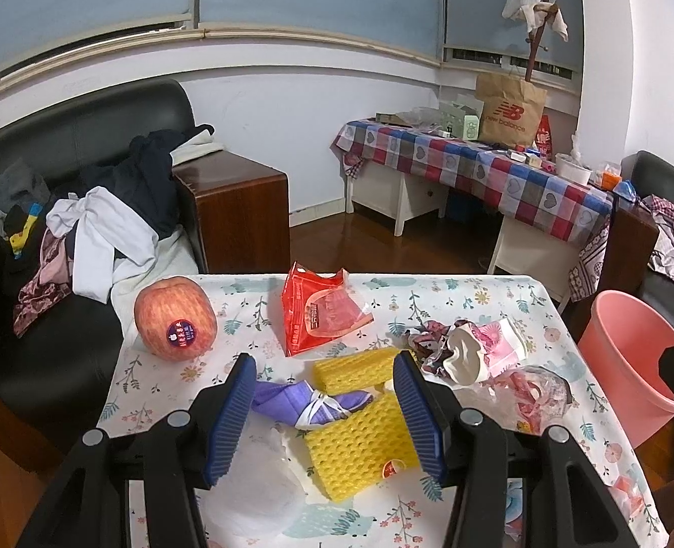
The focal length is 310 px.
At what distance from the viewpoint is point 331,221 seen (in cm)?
165.2

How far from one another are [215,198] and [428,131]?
1.18 meters

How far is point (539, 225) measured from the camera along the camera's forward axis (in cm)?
93.7

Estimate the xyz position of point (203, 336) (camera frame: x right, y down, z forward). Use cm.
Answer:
(-11.8, 5.5, 25.4)

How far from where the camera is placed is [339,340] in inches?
11.91

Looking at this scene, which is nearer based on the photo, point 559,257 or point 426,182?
point 559,257

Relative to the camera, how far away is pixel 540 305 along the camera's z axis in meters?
0.34

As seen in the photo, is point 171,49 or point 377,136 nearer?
point 171,49

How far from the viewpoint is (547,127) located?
1.27 meters

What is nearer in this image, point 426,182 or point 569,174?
point 569,174

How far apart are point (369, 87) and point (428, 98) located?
57.6 cm

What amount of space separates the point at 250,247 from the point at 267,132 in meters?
0.91

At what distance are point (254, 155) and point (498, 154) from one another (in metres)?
1.02

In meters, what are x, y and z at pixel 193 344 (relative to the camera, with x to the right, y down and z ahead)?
(-0.125, 0.061, 0.247)

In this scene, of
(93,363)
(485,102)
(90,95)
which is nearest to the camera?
(93,363)

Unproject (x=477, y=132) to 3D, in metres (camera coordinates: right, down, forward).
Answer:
(0.679, -0.679, 1.276)

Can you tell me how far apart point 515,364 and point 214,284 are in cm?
33.6

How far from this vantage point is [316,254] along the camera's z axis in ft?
4.52

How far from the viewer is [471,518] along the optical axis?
0.04m

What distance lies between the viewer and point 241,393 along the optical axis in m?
0.10

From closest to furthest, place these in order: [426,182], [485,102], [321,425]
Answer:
[321,425] → [485,102] → [426,182]

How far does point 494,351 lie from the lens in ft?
0.82

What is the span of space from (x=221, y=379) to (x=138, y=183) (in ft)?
1.80
